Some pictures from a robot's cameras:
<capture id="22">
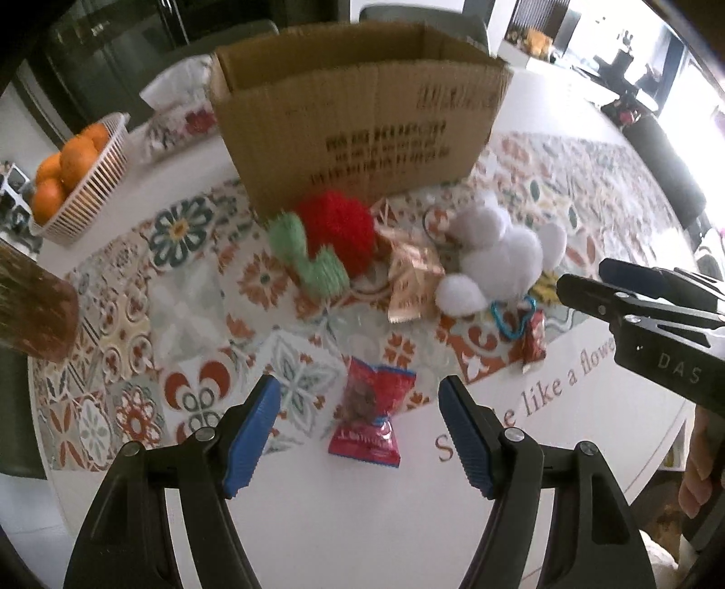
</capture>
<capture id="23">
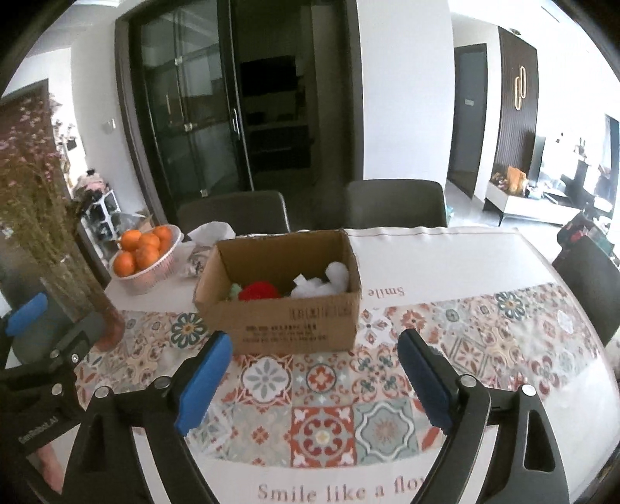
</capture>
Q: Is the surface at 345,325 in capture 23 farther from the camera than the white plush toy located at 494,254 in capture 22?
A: Yes.
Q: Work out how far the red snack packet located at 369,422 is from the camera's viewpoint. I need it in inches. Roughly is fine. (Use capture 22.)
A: 8
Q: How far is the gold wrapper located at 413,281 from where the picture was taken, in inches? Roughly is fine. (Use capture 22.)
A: 8
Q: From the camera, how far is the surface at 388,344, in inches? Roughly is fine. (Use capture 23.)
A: 16
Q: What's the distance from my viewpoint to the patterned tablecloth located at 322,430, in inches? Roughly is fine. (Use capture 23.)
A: 11
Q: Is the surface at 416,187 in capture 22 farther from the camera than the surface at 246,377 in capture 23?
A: No.
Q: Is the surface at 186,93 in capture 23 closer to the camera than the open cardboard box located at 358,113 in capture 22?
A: No.
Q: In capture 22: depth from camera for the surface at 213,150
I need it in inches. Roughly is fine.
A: 12
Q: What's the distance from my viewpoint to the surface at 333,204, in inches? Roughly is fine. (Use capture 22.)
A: 8
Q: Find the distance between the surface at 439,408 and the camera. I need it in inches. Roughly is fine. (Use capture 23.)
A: 3
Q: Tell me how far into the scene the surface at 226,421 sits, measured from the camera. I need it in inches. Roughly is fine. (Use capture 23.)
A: 12
